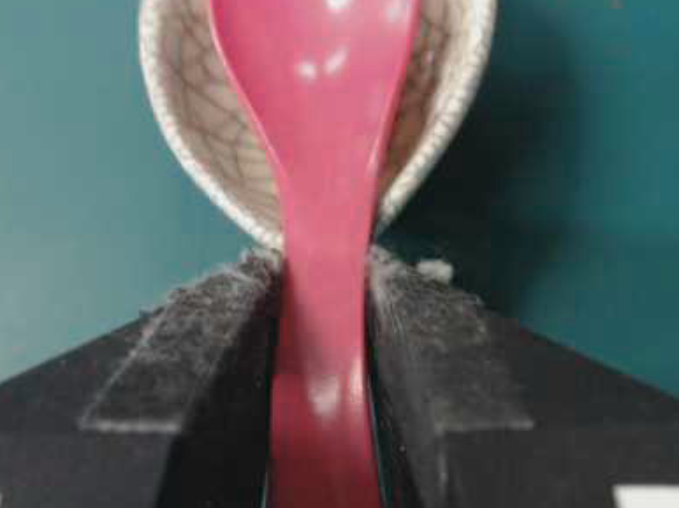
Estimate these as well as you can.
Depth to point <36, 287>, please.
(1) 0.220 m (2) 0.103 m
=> (1) 0.220 m
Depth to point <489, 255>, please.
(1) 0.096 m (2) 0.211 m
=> (2) 0.211 m
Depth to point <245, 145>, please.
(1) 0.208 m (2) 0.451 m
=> (1) 0.208 m
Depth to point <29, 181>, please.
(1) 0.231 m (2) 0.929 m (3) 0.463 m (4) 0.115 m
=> (1) 0.231 m
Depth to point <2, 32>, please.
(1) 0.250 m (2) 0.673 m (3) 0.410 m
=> (1) 0.250 m
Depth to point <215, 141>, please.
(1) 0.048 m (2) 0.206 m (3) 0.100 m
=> (2) 0.206 m
